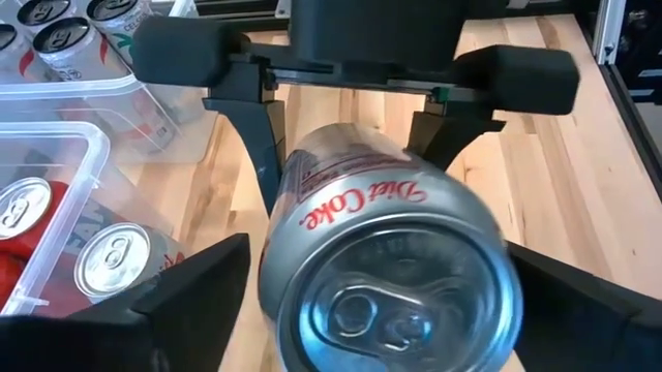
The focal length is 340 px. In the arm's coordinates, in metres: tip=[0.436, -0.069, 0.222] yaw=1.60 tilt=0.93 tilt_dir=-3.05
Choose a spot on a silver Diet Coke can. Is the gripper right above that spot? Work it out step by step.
Silver Diet Coke can: at (393, 279)
Where the gripper would land: (364, 247)
Error right in the picture ≈ 0.006 m
Error up in the picture ≈ -0.019 m
Picture right, in the arm's axes = (cos(yaw), sin(yaw)) = (cos(1.60), sin(1.60)) = (-0.029, 1.000)
Picture up, in the arm's axes = (-sin(yaw), cos(yaw)) = (-1.000, -0.029)
Move = error right · picture right + error up · picture up = 0.006 · (-0.029, 1.000) + (-0.019) · (-1.000, -0.029) = (0.019, 0.007) m
Target = tip + move = (0.436, -0.069) + (0.019, 0.007) = (0.455, -0.062) m
Length of the move = √(0.019² + 0.007²) = 0.02025 m
Lined up (within 0.02 m)? 0.02025 ≥ 0.02, so no
